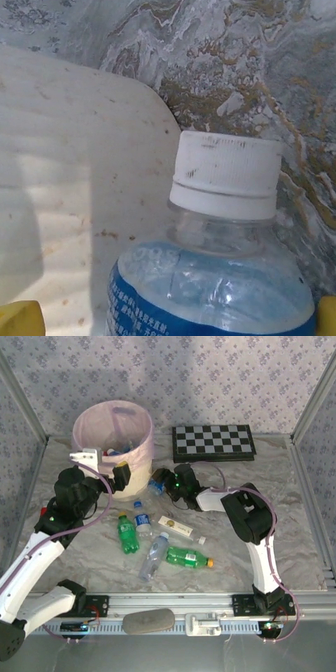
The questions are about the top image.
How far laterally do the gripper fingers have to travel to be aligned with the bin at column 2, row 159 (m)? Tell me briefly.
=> 0.060 m left to line up with the bin at column 2, row 159.
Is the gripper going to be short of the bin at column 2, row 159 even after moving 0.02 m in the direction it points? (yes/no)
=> Yes
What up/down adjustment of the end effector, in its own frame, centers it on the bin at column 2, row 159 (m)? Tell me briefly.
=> Approximately 0.036 m up.
